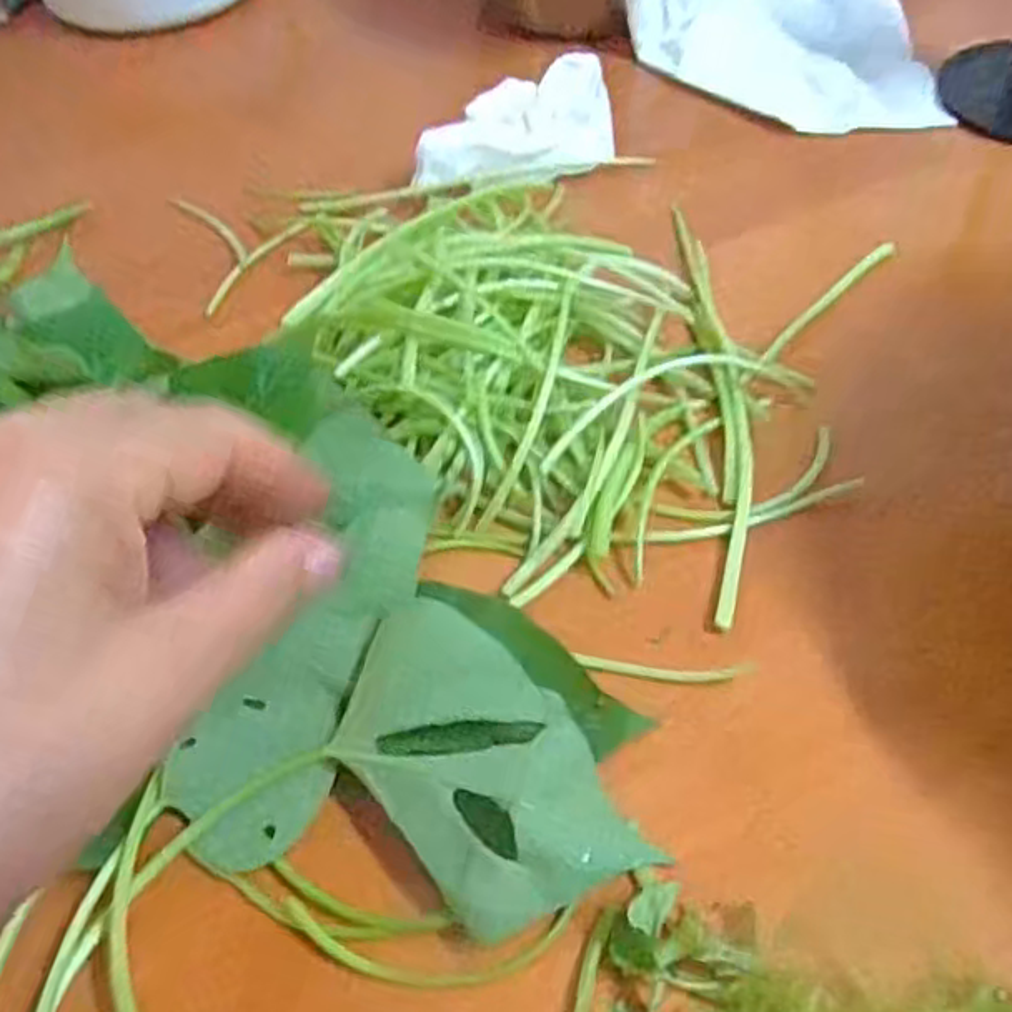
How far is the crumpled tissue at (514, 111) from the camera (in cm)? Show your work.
Edges: (416, 144), (611, 111)
Real size ≈ 9.2 cm
Size in pixels = √((611 - 416)² + (144 - 111)²) = 198 px
Focal length ≈ 1000 px
Distance = focal length · real size / size in pixels = 1000 · 9.2 / 198 = 46.5 cm
